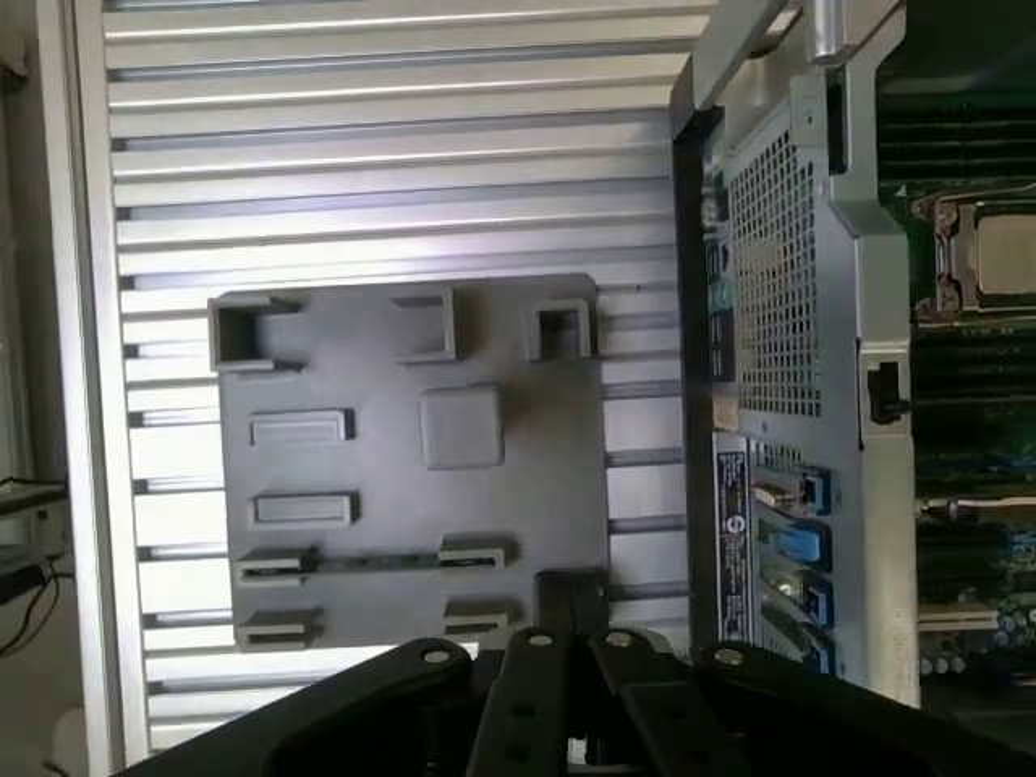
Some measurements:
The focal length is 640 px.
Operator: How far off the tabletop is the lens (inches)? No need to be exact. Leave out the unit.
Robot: 15
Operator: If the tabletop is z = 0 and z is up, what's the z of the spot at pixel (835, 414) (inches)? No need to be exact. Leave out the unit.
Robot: 6
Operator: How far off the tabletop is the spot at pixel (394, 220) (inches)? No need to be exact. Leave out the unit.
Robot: 0
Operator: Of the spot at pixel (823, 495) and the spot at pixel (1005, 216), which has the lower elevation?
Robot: spot at pixel (1005, 216)
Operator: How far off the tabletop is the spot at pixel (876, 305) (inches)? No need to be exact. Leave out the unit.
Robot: 7
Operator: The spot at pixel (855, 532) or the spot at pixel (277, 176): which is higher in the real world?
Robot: spot at pixel (855, 532)
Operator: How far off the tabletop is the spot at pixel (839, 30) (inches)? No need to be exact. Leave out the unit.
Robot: 7
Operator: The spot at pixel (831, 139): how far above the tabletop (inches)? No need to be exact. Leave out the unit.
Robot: 6
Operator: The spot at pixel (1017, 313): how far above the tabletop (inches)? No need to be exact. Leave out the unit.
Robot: 1
